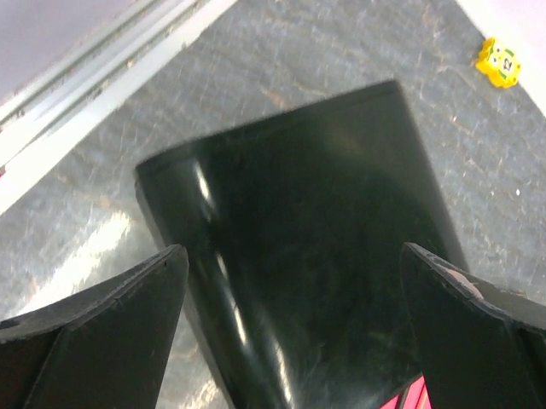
Distance of the surface at (84, 85) from the lens?
36.0cm

depth from camera for the surface at (204, 285)
19.2cm

Find the distance between the surface at (51, 59) and the camera.
36.0cm

Under 20cm from the camera, the surface at (438, 245)?
no

Estimate how far from the lens the surface at (523, 98) is.
55.9cm

Is distance camera to the surface at (119, 175) smaller than 50cm?
yes

